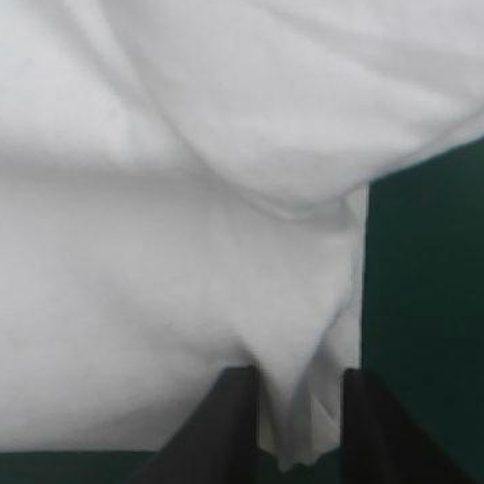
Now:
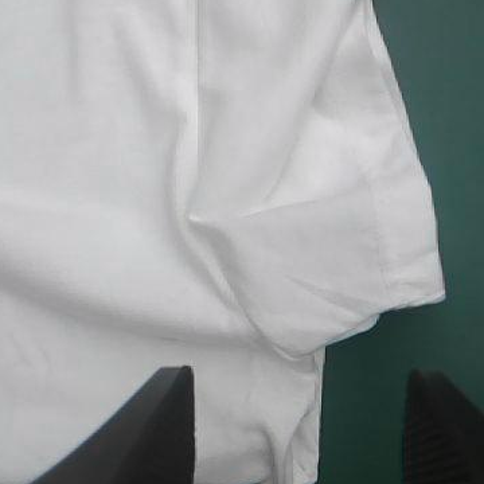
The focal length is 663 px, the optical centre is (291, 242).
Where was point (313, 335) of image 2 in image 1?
[336, 161]
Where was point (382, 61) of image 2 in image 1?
out of view
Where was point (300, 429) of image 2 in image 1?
[326, 349]
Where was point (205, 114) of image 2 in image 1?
out of view
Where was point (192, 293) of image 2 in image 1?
[48, 71]
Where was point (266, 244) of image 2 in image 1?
out of view
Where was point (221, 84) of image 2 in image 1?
out of view
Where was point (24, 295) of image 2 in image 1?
out of view
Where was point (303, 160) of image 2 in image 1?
out of view
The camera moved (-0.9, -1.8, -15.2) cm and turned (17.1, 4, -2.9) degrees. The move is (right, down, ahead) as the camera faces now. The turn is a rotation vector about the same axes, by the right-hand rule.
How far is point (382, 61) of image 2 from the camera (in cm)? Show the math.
Same point in image 1: out of view, so can't triangulate
Depth ≈ 26.7 cm
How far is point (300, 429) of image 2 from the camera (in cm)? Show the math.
Same point in image 1: (326, 349)
Lens distortion: small
With the camera's turn undone = (326, 349) rotated by (-17.1, -4, 2.9) degrees = (269, 570)
Disparity in y = 570 - 429 = 141 px
Pixels from centre = 570 - 242 = 328 px
Depth = (focal length * move down - pixels from centre * move ahead) / disparity = (663 * (-1.8) - 328 * (-15.2)) / 141 = (-1193.4 - (-4985.6)) / 141 = 3792.2 / 141 = 26.9 cm
